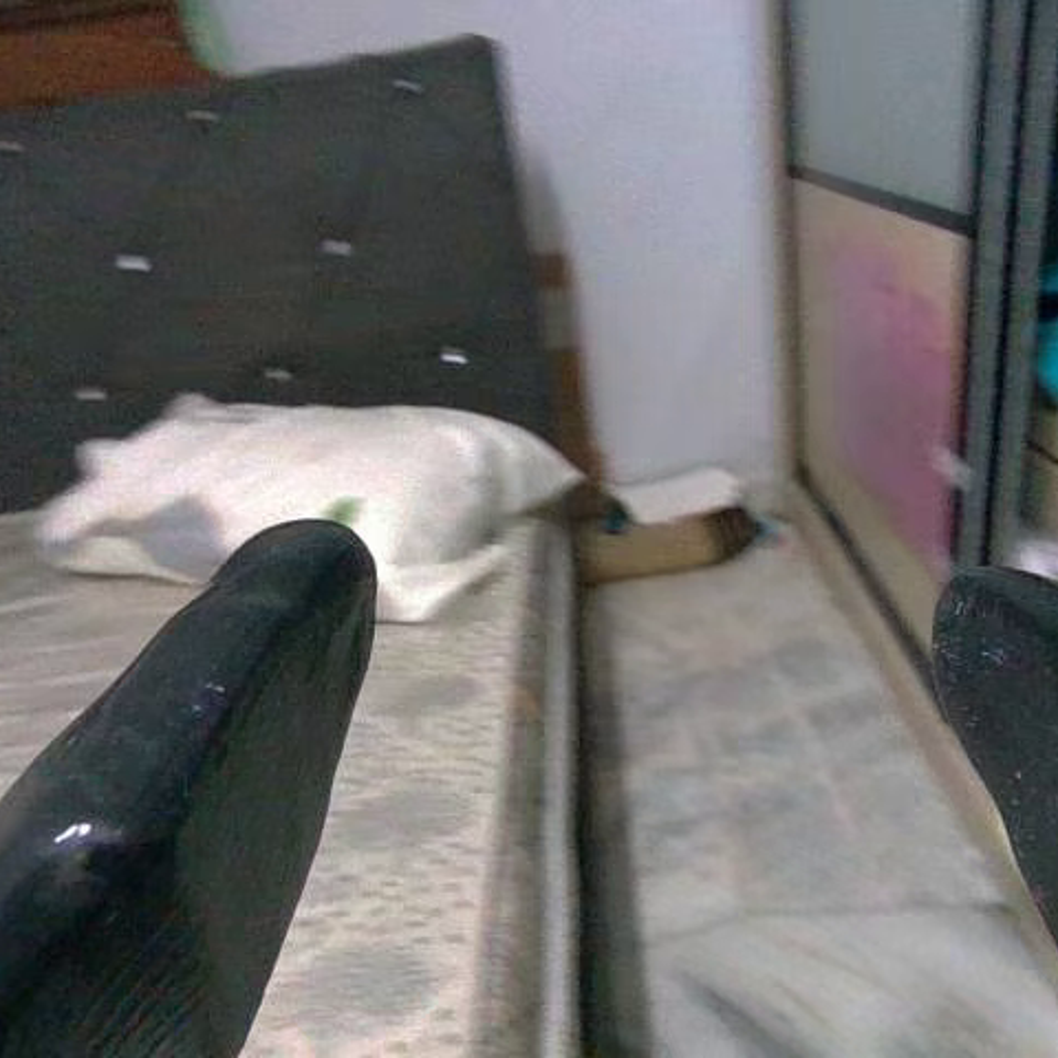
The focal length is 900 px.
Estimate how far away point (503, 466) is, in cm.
106.6
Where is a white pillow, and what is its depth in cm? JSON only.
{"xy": [314, 497], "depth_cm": 96.9}
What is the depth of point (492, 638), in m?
0.881
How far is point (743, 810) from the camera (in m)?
1.144
